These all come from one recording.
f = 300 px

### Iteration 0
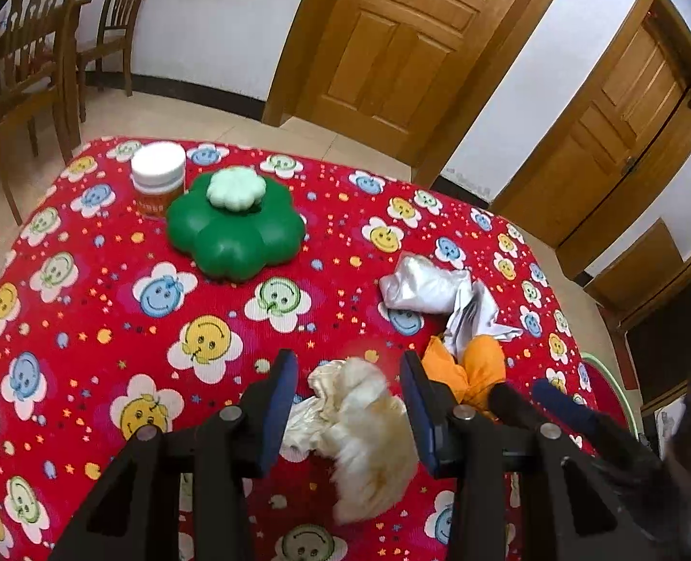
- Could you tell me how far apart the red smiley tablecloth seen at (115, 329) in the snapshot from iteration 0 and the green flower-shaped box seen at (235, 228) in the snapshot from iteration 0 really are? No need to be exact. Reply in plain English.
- The vector from the red smiley tablecloth seen at (115, 329) in the snapshot from iteration 0 to the green flower-shaped box seen at (235, 228) in the snapshot from iteration 0 has a length of 96 mm.

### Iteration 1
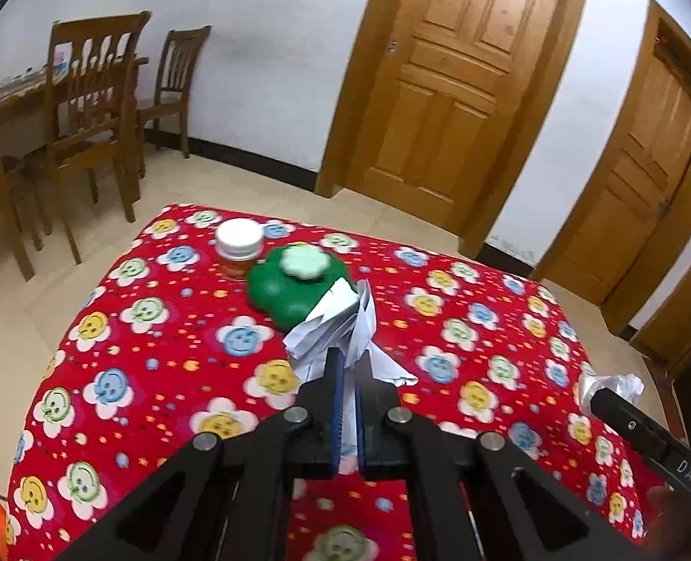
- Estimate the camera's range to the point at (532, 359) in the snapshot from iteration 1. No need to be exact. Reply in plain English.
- Relative to the camera, the point at (532, 359) in the snapshot from iteration 1 sits at a depth of 265 mm.
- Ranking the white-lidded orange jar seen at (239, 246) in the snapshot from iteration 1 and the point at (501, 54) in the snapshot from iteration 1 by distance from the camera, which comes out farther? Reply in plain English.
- Of the white-lidded orange jar seen at (239, 246) in the snapshot from iteration 1 and the point at (501, 54) in the snapshot from iteration 1, the one farther from the camera is the point at (501, 54) in the snapshot from iteration 1.
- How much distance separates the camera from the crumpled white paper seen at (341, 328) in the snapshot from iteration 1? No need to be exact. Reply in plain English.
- The depth of the crumpled white paper seen at (341, 328) in the snapshot from iteration 1 is 135 mm.
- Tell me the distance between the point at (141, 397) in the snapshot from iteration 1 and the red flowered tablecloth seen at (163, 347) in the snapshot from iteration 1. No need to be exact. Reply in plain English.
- As the crow flies, the point at (141, 397) in the snapshot from iteration 1 to the red flowered tablecloth seen at (163, 347) in the snapshot from iteration 1 is 43 mm.
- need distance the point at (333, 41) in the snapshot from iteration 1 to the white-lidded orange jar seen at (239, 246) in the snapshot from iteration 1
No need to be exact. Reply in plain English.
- The Euclidean distance from the point at (333, 41) in the snapshot from iteration 1 to the white-lidded orange jar seen at (239, 246) in the snapshot from iteration 1 measures 1444 mm.
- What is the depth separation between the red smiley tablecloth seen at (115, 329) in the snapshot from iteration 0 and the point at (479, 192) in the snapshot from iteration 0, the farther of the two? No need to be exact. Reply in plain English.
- Along the optical axis, the point at (479, 192) in the snapshot from iteration 0 is offset behind the red smiley tablecloth seen at (115, 329) in the snapshot from iteration 0 by 1343 mm.
